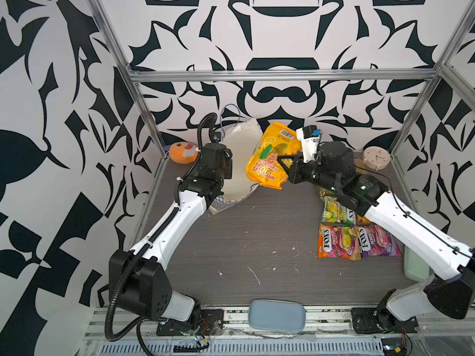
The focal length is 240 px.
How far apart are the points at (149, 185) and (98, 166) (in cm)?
37.3
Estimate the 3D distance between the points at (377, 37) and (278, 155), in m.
0.590
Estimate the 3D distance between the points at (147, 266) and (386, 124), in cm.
113.9
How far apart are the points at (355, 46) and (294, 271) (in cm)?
84.5
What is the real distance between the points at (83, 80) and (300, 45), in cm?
72.1
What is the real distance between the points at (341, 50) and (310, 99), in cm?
22.6
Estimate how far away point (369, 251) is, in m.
0.875
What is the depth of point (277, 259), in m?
0.889
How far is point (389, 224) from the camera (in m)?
0.484
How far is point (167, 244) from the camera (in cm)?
46.0
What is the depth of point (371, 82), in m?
0.997
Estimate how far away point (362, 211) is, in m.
0.513
